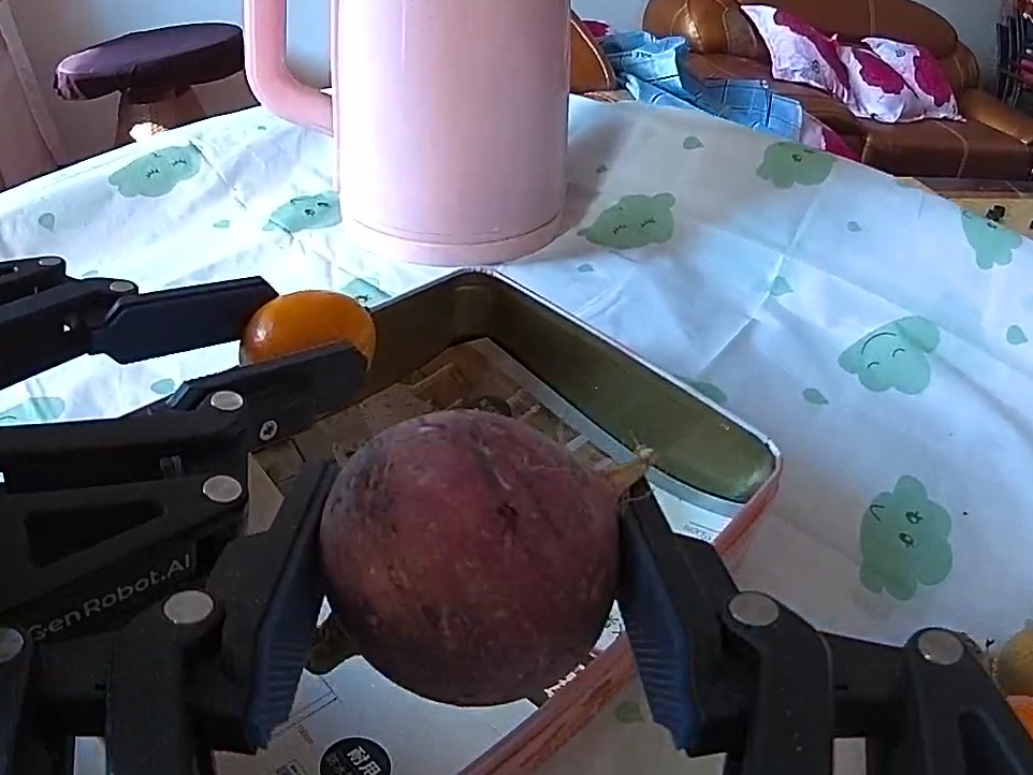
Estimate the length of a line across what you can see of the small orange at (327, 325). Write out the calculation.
Real size ~ 3.6 cm
Opposite edges: (245, 327), (373, 325)
Size in the image = sqrt((373 - 245)**2 + (327 - 325)**2) = 128 px
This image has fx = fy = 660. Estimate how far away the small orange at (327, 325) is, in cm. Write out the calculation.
Distance from the camera = focal length * real size / size in the image = 660 * 3.6 / 128 = 18.6 cm
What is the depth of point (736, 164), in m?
0.38
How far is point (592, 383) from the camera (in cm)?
24.5
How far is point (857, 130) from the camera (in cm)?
187.2
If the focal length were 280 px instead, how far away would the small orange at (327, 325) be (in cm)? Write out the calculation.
Distance from the camera = focal length * real size / size in the image = 280 * 3.6 / 128 = 7.9 cm
